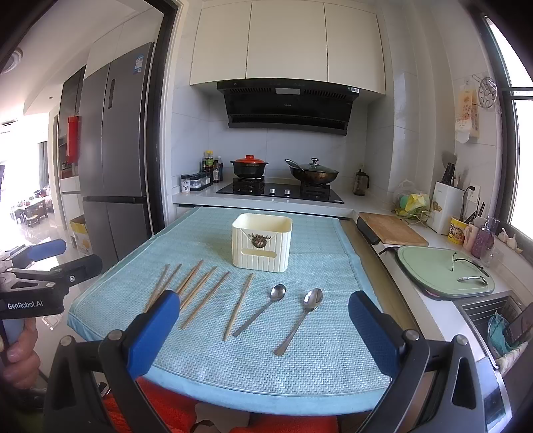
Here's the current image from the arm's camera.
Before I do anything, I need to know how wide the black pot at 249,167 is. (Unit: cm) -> 20.1 cm.
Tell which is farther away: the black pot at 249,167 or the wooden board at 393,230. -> The black pot.
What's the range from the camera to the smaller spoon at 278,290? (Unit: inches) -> 18.2 in.
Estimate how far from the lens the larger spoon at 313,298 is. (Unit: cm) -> 43.8 cm.
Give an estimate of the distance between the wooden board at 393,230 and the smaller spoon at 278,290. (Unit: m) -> 0.536 m.
